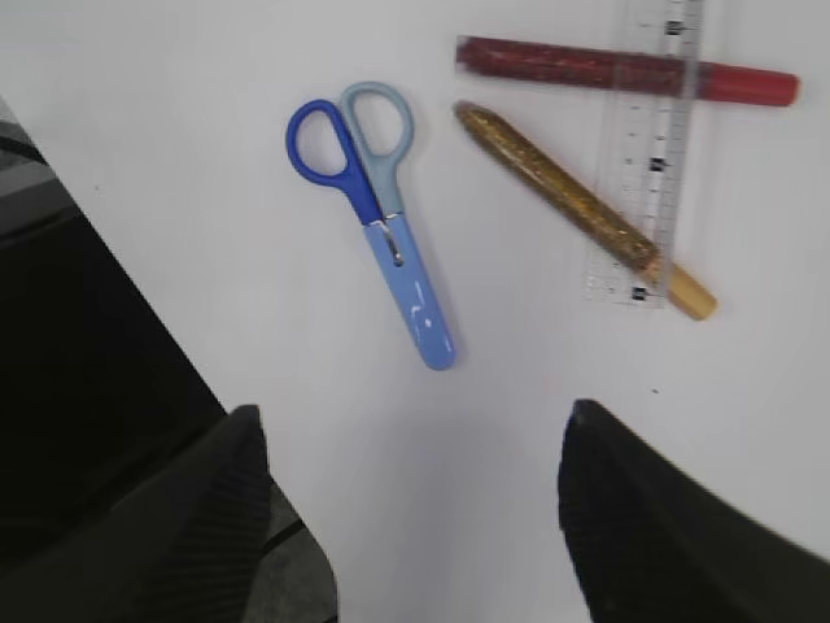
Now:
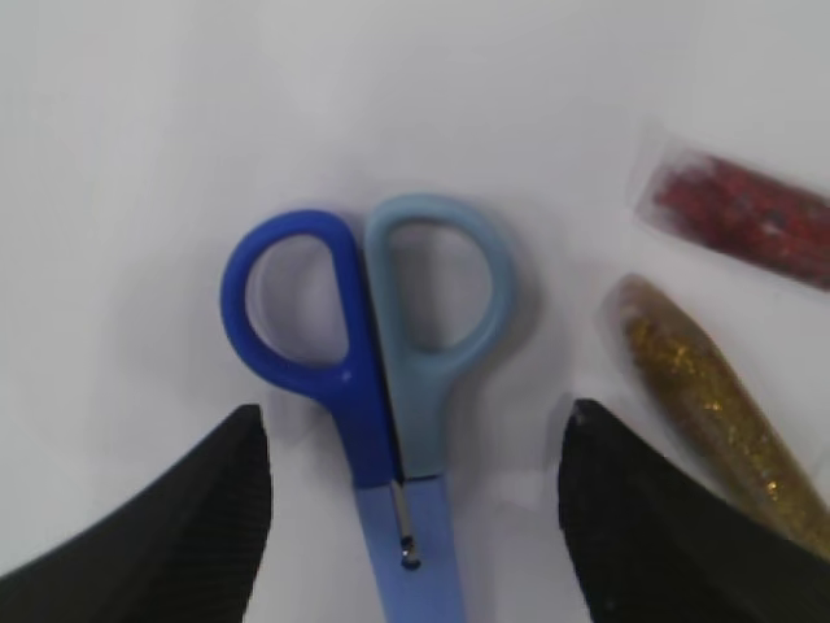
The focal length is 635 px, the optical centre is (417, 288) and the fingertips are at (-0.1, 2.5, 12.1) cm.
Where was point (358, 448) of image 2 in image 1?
[360, 203]
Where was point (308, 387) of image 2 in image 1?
[332, 183]
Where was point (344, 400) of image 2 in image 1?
[349, 186]
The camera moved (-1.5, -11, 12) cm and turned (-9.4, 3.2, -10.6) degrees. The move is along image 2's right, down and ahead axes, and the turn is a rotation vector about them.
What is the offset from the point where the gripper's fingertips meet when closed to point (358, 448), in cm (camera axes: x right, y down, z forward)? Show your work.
Match in image 1: (360, 203)
Lens distortion: small
Corrected for the turn = (360, 203) rotated by (9.4, -3.2, 10.6) degrees = (349, 80)
Shift in y = 80 - 448 = -368 px
Pixels from centre = 80 - 288 = -208 px
Depth = (focal length * move down - pixels from centre * move ahead) / shift = (635 * (-11) - (-208) * 12) / (-368) = (-6985 - (-2496)) / (-368) = -4489 / (-368) = 12.2 cm
Right of the camera = (x - centre x) * depth / focal length = (358 - 417) * 12.2 / 635 = -1.1 cm
Down from the camera = (y - centre y) * depth / focal length = (448 - 288) * 12.2 / 635 = 3.1 cm
Offset = (right, down, depth) - fingertips = (-1.1, 3.1, 12.2) - (-0.1, 2.5, 12.1) = (-1.0, 0.6, 0.1) cm
Would the fingertips close on that exact spot? yes
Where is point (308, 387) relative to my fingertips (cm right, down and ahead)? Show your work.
Match in image 1: (332, 183)
Lens distortion: small
Corrected for the turn = (332, 183) rotated by (9.4, -3.2, 10.6) degrees = (323, 53)
Shift in y = 53 - 387 = -334 px
Pixels from centre = 53 - 288 = -235 px
Depth = (focal length * move down - pixels from centre * move ahead) / shift = (635 * (-11) - (-235) * 12) / (-334) = (-6985 - (-2820)) / (-334) = -4165 / (-334) = 12.5 cm
Right of the camera = (x - centre x) * depth / focal length = (308 - 417) * 12.5 / 635 = -2.1 cm
Down from the camera = (y - centre y) * depth / focal length = (387 - 288) * 12.5 / 635 = 1.9 cm
Offset = (right, down, depth) - fingertips = (-2.1, 1.9, 12.5) - (-0.1, 2.5, 12.1) = (-2.0, -0.6, 0.4) cm
Would the fingertips close on that exact spot? maybe
